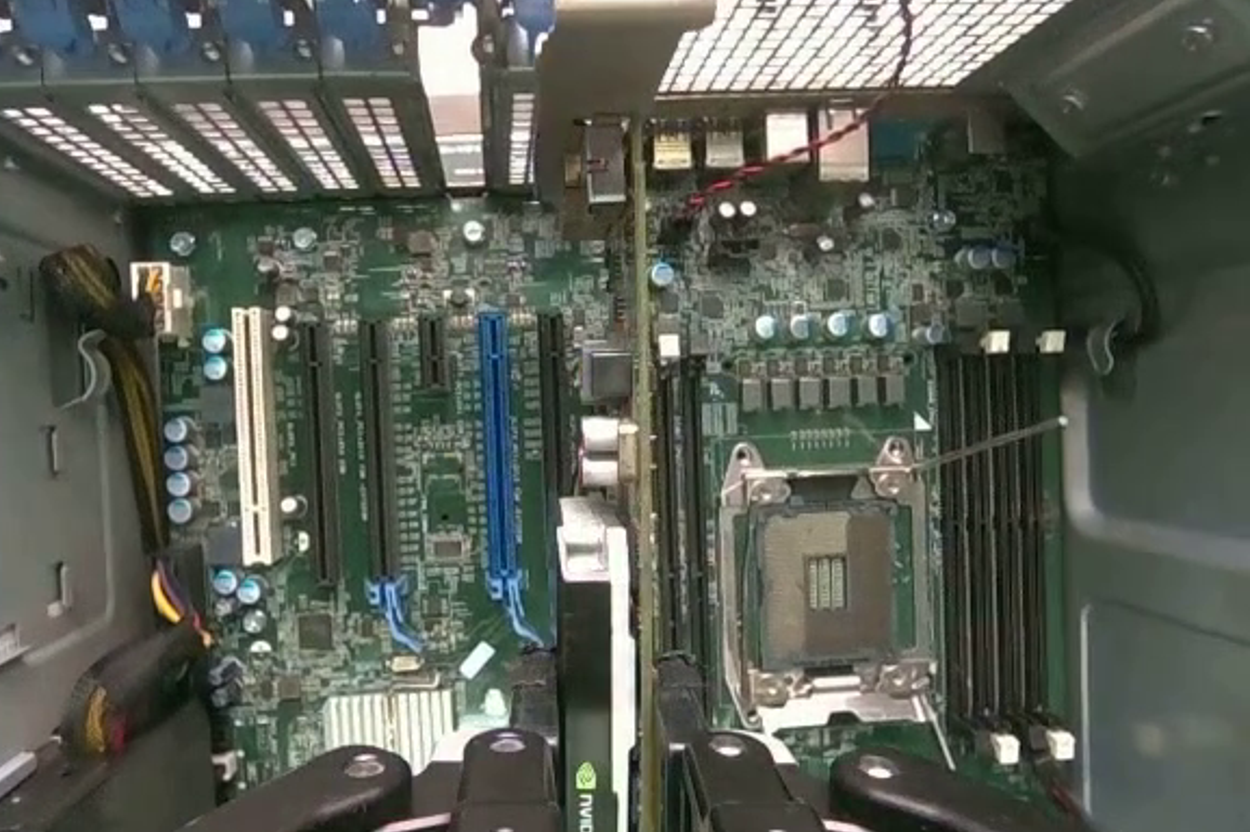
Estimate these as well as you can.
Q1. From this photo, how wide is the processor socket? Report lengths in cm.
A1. I'd estimate 7.7 cm.

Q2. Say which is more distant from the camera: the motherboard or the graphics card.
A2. The motherboard is the more distant one.

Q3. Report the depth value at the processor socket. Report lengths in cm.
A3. 30.7 cm, roughly.

